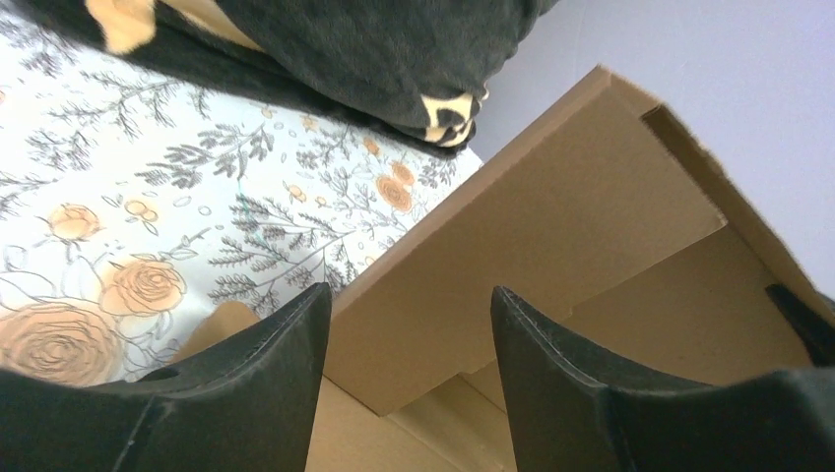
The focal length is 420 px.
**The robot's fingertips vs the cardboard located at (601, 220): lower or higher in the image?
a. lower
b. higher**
a

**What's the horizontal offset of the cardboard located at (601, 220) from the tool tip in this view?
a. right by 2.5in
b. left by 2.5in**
a

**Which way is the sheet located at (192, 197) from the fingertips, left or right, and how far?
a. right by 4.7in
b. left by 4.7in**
b

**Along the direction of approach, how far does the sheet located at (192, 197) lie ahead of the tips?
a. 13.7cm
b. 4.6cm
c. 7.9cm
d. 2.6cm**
c

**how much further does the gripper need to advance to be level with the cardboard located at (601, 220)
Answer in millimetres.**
16mm

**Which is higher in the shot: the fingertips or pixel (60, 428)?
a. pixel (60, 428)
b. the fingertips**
b

